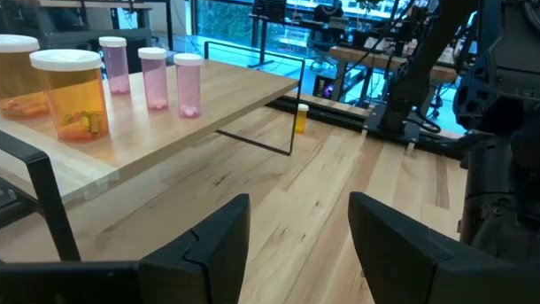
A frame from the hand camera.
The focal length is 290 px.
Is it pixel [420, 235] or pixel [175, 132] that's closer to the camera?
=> The nearer one is pixel [420, 235].
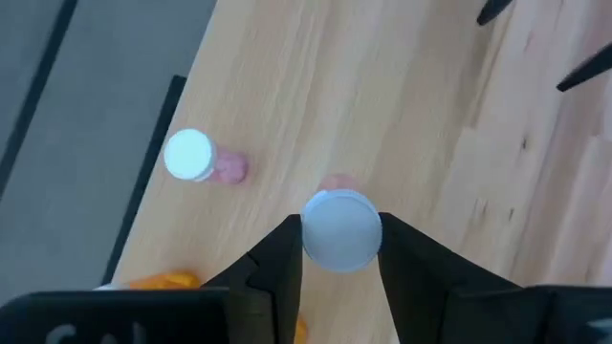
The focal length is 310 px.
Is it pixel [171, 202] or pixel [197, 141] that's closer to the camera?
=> The nearer one is pixel [197, 141].
